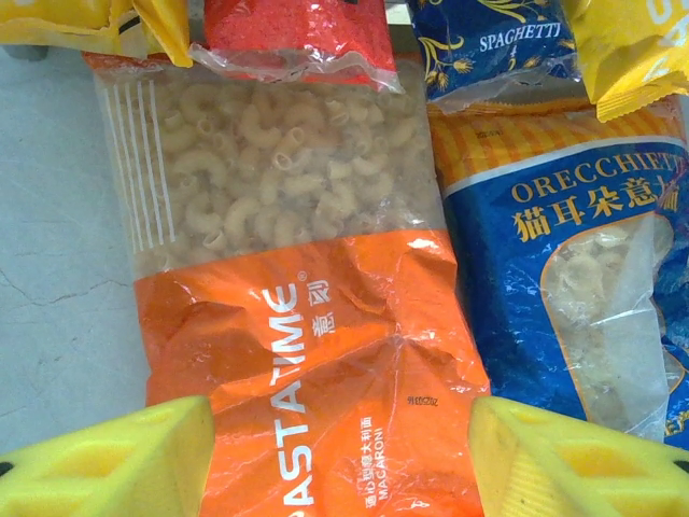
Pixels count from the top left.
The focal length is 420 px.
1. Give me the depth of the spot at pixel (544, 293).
22.9 centimetres.
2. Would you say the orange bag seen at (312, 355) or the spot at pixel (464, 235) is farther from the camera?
The spot at pixel (464, 235).
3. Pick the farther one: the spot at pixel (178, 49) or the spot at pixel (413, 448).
The spot at pixel (413, 448).
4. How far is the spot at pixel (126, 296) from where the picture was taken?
22.2 centimetres.
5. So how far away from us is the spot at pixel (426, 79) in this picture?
20.2 centimetres.
